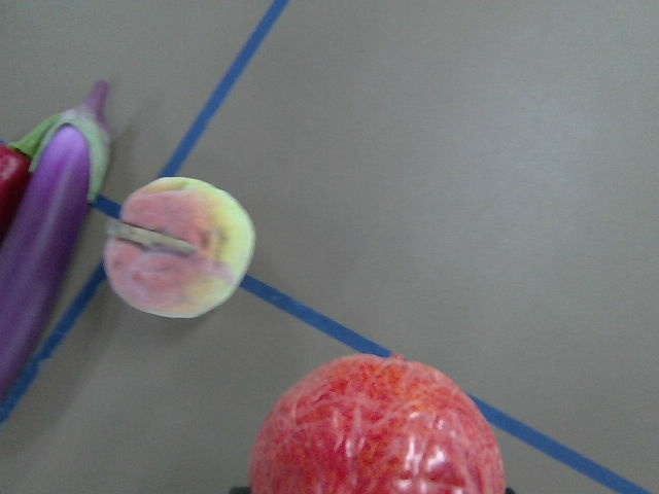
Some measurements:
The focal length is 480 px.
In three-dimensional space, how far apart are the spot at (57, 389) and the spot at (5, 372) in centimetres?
Roughly 3.7 centimeters
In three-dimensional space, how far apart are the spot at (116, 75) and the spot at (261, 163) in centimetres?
Roughly 12.3 centimeters
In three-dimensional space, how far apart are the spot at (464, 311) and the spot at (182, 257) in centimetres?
Roughly 18.0 centimeters
